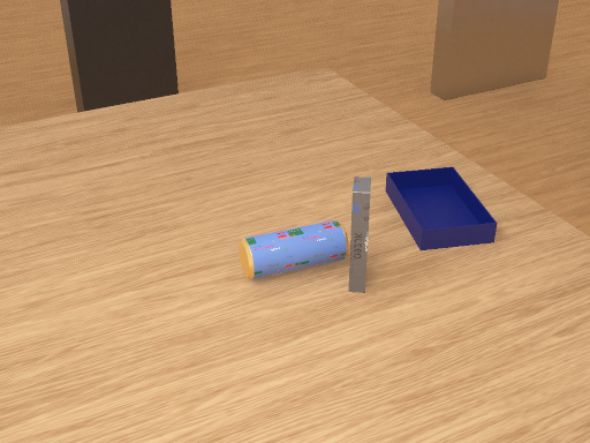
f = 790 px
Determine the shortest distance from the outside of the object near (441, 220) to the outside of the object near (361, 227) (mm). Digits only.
96
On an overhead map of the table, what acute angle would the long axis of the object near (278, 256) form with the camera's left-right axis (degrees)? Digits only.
21
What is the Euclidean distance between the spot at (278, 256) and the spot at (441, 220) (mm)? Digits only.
272
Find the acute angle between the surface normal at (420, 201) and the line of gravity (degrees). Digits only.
0
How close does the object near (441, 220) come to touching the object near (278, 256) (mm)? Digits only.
104
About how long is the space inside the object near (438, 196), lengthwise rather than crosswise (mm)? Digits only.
163
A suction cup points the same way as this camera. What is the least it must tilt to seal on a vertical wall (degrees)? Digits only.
31
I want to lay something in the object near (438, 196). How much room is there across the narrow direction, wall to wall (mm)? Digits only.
101
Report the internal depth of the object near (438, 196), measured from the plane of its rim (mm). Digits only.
30
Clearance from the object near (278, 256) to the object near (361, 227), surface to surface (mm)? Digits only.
16
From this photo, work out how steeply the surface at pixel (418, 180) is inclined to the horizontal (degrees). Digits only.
90
